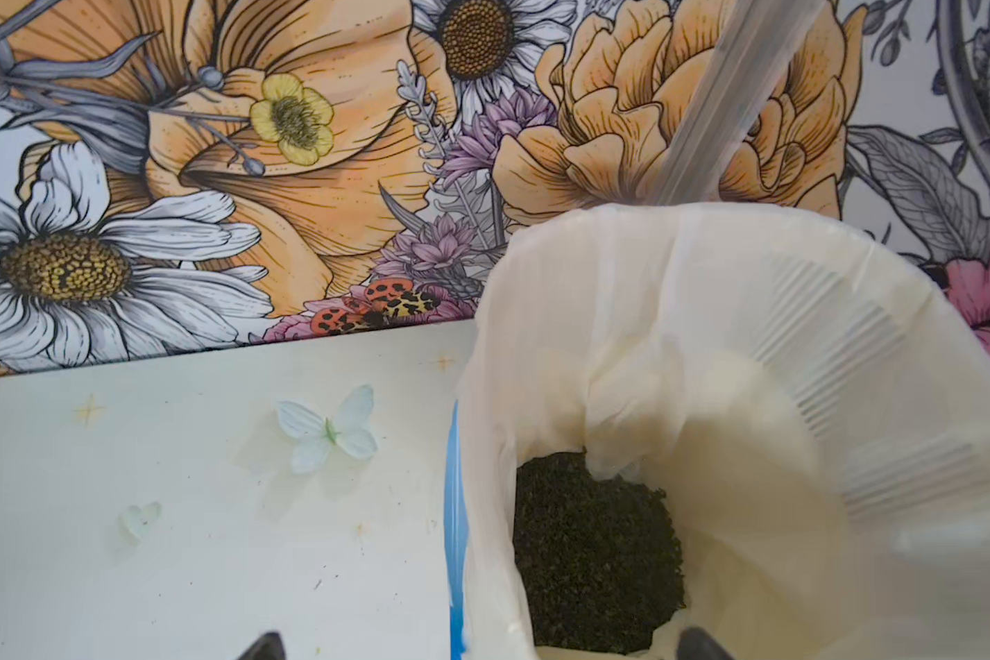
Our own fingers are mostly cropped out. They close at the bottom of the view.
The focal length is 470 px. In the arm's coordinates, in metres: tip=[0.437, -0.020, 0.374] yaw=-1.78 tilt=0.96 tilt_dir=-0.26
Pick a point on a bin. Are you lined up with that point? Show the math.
Bin: pixel (837, 352)
Going straight down, the gripper lands at: (449, 654)
Offset right in the picture ~ 0.244 m
Offset up in the picture ~ 0.164 m
Picture right, in the arm's axes = (cos(yaw), sin(yaw)) = (cos(-1.78), sin(-1.78)) = (-0.208, -0.978)
Picture up, in the arm's axes = (-sin(yaw), cos(yaw)) = (0.978, -0.208)
Move = offset right * picture right + offset up * picture up = 0.244 * (-0.208, -0.978) + 0.164 * (0.978, -0.208) = (0.110, -0.273) m
Target = tip + move = (0.437, -0.020) + (0.110, -0.273) = (0.547, -0.293) m
Length of the move = sqrt(0.110**2 + (-0.273)**2) = 0.294 m
Lined up (within 0.02 m)? 0.294 >= 0.02, so no
